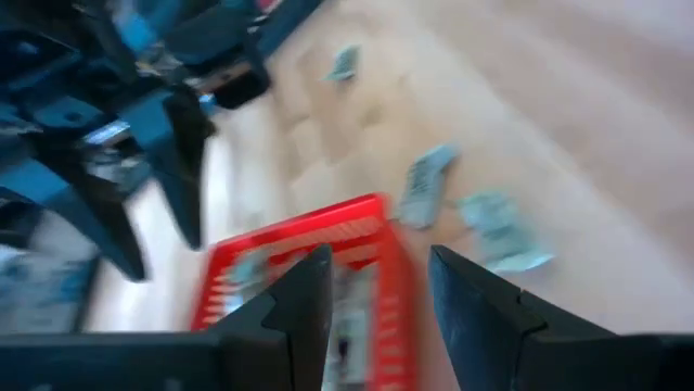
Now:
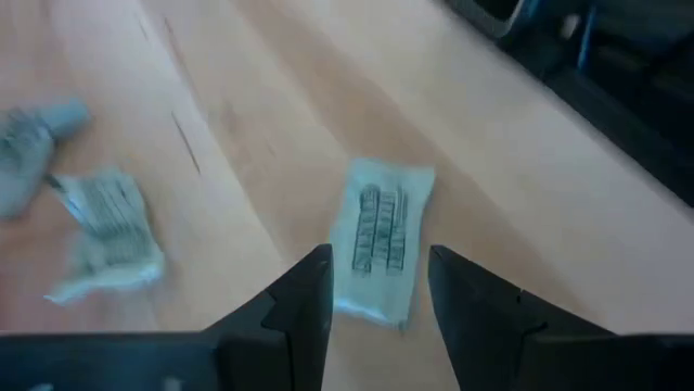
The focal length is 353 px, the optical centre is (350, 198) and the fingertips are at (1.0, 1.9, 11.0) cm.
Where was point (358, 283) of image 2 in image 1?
out of view
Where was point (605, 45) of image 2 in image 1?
out of view
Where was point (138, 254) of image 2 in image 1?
[522, 250]
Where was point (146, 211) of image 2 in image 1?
[518, 217]
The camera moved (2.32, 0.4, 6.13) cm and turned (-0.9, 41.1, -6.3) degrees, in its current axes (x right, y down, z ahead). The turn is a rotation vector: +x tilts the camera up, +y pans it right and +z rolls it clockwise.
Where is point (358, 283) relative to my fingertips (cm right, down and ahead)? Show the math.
Same point in image 1: out of view, so can't triangulate
Estimated depth ≈ 12.0 cm
Right of the camera = (x − centre x) × depth ÷ focal length = (358 − 350) × 12.0 ÷ 353 = 0.3 cm
Down from the camera = (y − centre y) × depth ÷ focal length = (283 − 198) × 12.0 ÷ 353 = 2.9 cm
From the fingertips = (right, down, depth) − fingertips = (0.3, 2.9, 12.0) − (1.0, 1.9, 11.0) = (-0.7, 1.0, 1.0) cm
Between the fingers? maybe
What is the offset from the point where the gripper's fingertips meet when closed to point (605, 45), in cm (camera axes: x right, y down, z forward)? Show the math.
Same point in image 1: out of view, so can't triangulate
Estimated depth ≈ 17.0 cm
Right of the camera ≈ 12.5 cm
Down from the camera ≈ -7.5 cm
From the fingertips = (right, down, depth) − fingertips = (12.5, -7.5, 17.0) − (1.0, 1.9, 11.0) = (11.5, -9.4, 6.0) cm
Between the fingers? no
